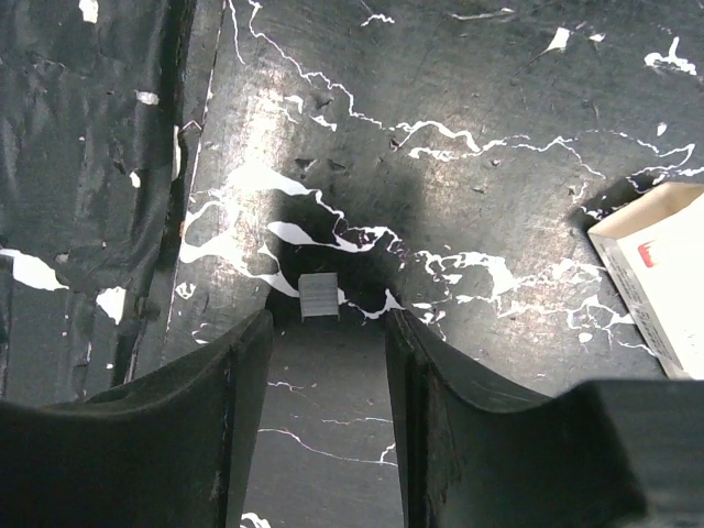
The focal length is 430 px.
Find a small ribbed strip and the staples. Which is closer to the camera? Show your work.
Small ribbed strip: pixel (320, 295), depth: about 15.0 cm
Staples: pixel (660, 276), depth: about 12.7 cm
Comparison: 12.7 < 15.0
Closer: staples
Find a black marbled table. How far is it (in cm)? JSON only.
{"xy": [495, 132], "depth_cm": 13.4}
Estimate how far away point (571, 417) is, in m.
0.038
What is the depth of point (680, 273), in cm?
12.6
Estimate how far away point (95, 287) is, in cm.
15.3
